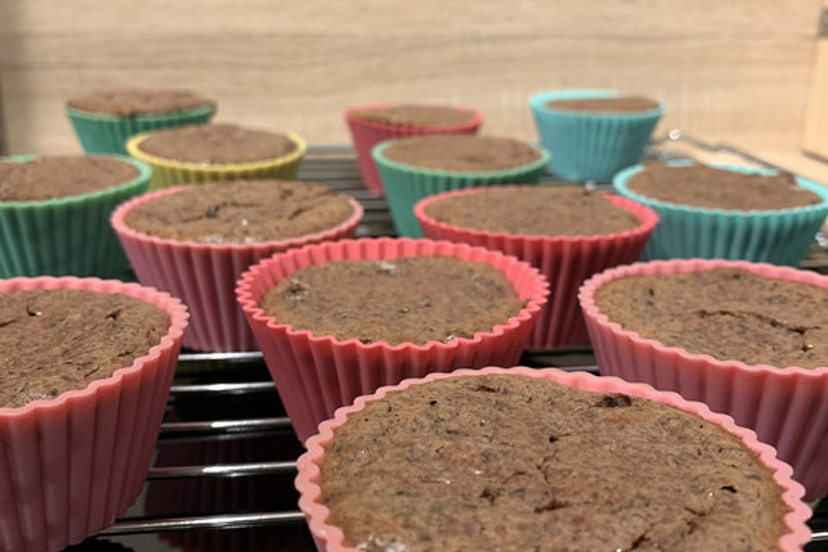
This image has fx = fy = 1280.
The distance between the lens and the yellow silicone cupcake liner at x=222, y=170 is 17.0 inches.
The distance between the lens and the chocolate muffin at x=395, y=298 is 12.5 inches.
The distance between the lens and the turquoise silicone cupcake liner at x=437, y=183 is 17.0 inches.
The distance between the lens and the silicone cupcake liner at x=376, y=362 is 11.5 inches.
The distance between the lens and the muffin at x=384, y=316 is 12.1 inches.
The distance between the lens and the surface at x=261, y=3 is 20.4 inches.
